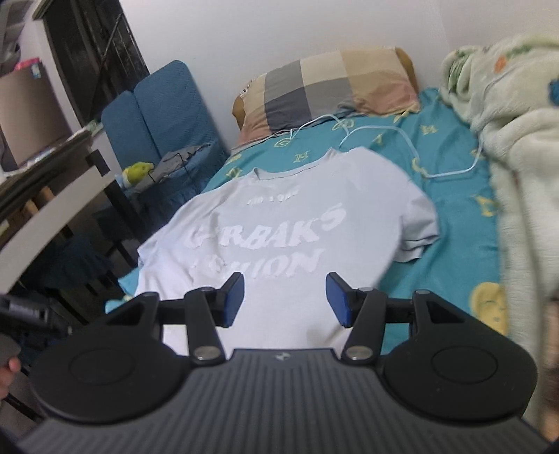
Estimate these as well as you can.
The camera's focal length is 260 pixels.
- Could you figure out which of the blue chair located at [164, 115] and the pale grey T-shirt located at [290, 231] is farther away? Answer in a sentence.
- Of the pair the blue chair located at [164, 115] and the pale grey T-shirt located at [290, 231], the one farther out is the blue chair.
- How far is the checked pillow located at [332, 83] from me, looking through this camera? Answer in a sentence.
- By my estimate, the checked pillow located at [332, 83] is 0.871 m from the camera.
- Tell me the distance from the viewpoint to the surface at [452, 171]. Answer in a sentence.
- The z-distance from the camera to the surface at [452, 171] is 0.384 m.
- what depth is the teal bedsheet located at [461, 244] at
Answer in a sentence.
- The depth of the teal bedsheet located at [461, 244] is 0.274 m.
- How far is the dark desk located at [69, 195] from me, looking through this camera? Answer in a sentence.
- The image puts the dark desk located at [69, 195] at a depth of 0.580 m.
- Compute the depth difference, the surface at [291, 217] minus the surface at [402, 257]. Answer in a sentence.
- The offset in depth of the surface at [291, 217] relative to the surface at [402, 257] is 0.142 m.
- Camera-wise, the surface at [147, 212] or the surface at [411, 242], which is closer? Answer in a sentence.
- Of the surface at [411, 242] and the surface at [147, 212], the one nearer the lens is the surface at [411, 242].
